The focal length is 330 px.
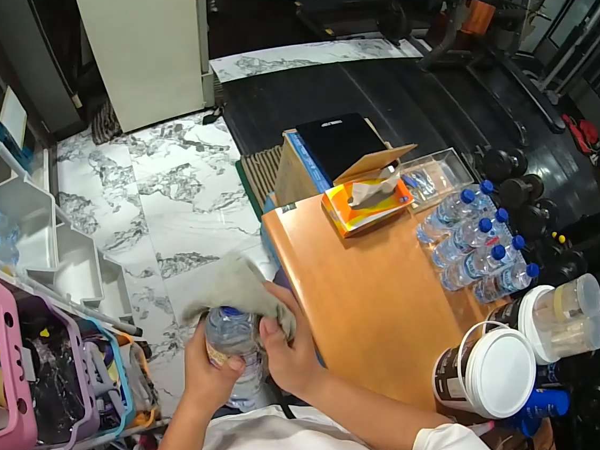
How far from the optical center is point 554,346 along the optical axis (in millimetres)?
553

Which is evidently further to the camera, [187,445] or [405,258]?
[405,258]

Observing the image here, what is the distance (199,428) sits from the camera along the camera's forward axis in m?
0.326

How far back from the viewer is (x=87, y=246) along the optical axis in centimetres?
99.7

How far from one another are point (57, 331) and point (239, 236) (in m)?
1.061

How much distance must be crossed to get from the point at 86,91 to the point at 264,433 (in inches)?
97.47

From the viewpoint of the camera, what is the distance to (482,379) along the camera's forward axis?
0.517 metres

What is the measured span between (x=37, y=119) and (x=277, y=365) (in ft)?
6.475

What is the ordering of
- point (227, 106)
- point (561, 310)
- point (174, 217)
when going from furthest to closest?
point (227, 106), point (174, 217), point (561, 310)

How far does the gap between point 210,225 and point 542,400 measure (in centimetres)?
153.3

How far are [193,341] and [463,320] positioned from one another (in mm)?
723

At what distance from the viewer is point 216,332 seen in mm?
313

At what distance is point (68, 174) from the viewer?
156.7 centimetres

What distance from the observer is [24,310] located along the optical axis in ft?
1.952

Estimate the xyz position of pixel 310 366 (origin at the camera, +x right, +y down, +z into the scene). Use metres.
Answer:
(0.013, 0.153, 0.333)

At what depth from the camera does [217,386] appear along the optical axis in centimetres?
32.0

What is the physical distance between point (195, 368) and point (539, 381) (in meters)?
0.798

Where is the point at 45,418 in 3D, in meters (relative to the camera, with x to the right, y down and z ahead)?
(-0.572, 0.431, 0.470)

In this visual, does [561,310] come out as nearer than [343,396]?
No

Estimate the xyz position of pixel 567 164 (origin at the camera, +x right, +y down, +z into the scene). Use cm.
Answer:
(266.4, -65.9, 238.4)

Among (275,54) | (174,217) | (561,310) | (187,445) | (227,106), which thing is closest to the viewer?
(187,445)

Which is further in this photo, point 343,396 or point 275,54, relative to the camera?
point 275,54

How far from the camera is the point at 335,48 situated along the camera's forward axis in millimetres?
2396
